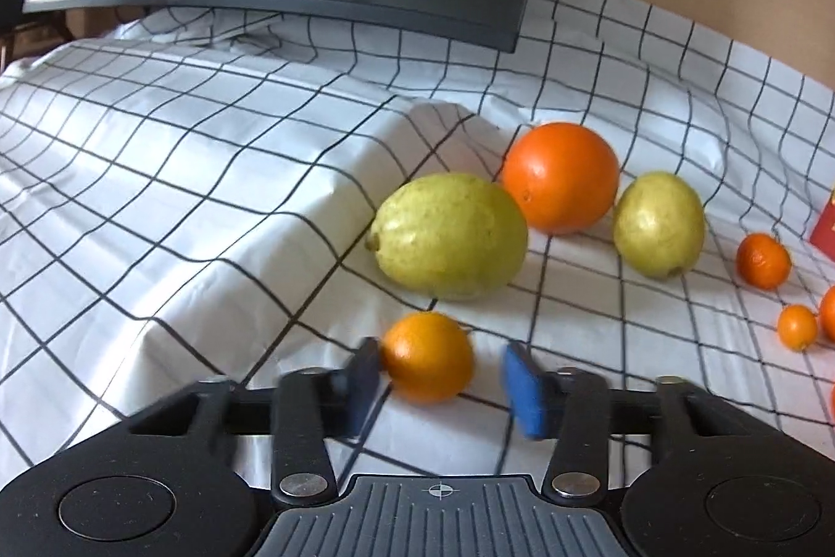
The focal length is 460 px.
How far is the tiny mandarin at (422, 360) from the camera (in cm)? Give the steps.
Actual size ≈ 2.7 cm
Opposite edges: (389, 376), (468, 339)
Apparent size = sqrt((468 - 389)^2 + (376 - 339)^2) = 87 px
Distance = focal length * actual size / apparent size = 460 * 2.7 / 87 = 14.3 cm
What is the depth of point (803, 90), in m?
0.367
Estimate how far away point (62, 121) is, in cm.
27.9
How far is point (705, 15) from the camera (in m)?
0.380
